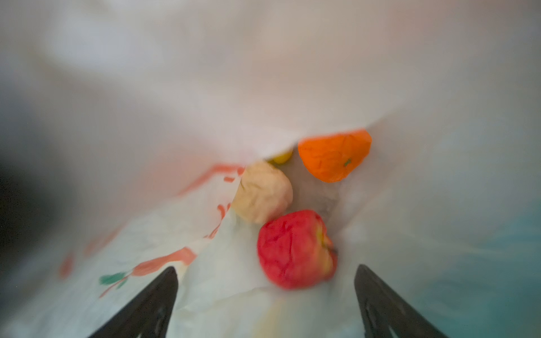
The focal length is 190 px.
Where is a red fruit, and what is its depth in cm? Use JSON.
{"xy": [296, 250], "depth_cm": 17.3}
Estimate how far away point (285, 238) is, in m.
0.179
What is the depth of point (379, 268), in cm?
17.5
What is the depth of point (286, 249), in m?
0.176
